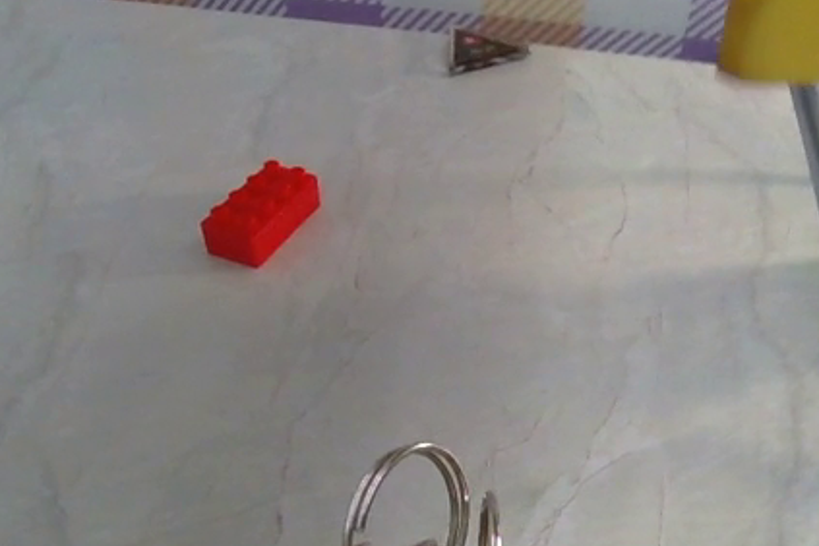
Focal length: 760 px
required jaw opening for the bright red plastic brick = 3.3 centimetres.
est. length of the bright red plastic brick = 6.5 centimetres.
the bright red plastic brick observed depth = 38.7 centimetres.
